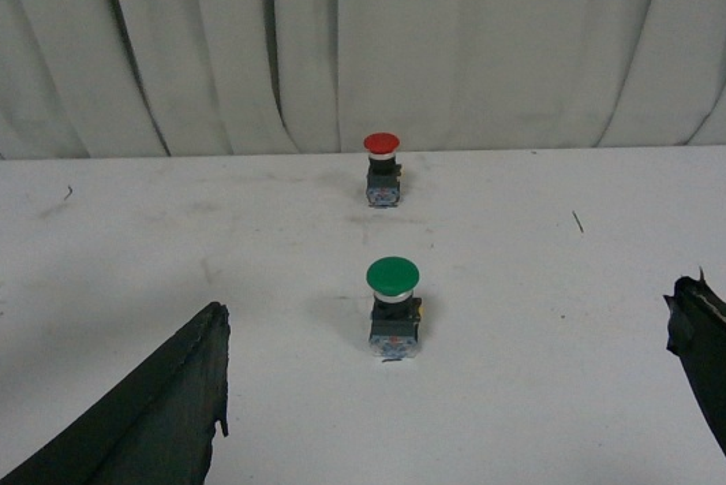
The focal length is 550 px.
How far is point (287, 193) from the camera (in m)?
0.642
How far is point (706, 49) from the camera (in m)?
0.613
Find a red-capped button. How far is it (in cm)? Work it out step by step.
Pixel: (378, 142)
Edge pixels: (365, 143), (399, 143)
Size in pixels = 399 - 365 = 34 px
Real size ≈ 3.6 cm
Depth = focal length × real size / size in pixels = 550 × 3.6 / 34 = 58.2 cm
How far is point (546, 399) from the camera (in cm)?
38.7
